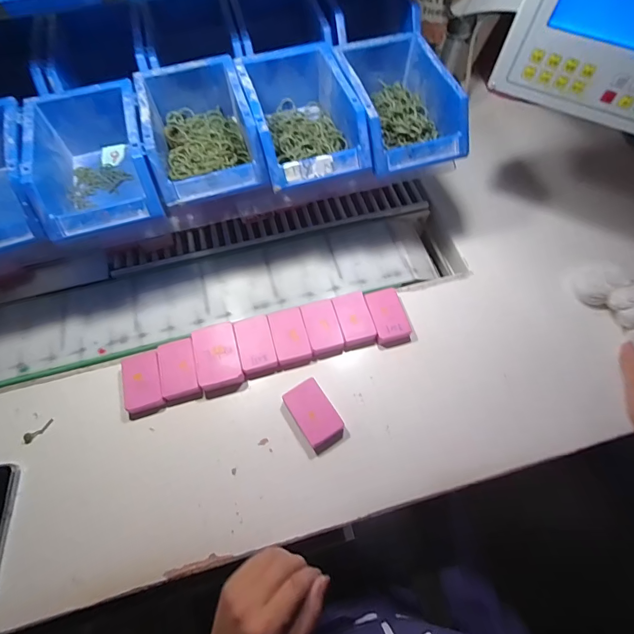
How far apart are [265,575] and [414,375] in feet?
0.88

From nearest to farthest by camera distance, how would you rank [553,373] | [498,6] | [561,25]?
[561,25]
[553,373]
[498,6]

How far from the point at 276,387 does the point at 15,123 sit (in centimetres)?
42.2

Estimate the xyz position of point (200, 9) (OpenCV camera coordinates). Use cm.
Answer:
(-19.3, -50.8, 62.3)

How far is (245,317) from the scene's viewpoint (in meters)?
0.50

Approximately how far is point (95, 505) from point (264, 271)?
0.34 meters

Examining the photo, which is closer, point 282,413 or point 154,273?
point 282,413

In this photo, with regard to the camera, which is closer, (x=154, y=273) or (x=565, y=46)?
(x=565, y=46)

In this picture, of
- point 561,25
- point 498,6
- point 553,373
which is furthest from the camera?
point 498,6

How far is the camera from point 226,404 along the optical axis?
1.512 feet

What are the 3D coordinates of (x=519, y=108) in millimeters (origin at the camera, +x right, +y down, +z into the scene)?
(347, -357, 646)

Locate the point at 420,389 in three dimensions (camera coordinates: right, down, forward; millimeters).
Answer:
(128, 90, 463)

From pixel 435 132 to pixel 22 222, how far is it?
1.616ft

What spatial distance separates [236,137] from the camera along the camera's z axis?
18.85 inches

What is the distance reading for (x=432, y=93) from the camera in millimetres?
478

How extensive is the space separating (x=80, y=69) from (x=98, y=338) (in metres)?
0.42

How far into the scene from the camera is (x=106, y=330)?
0.50 meters

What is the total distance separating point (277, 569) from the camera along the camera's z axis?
33.7cm

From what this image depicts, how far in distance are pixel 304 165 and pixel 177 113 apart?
0.677 ft

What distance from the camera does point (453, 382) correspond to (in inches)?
18.46

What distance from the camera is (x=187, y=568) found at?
0.39 metres

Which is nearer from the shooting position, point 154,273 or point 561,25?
point 561,25

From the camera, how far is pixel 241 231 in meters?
0.58
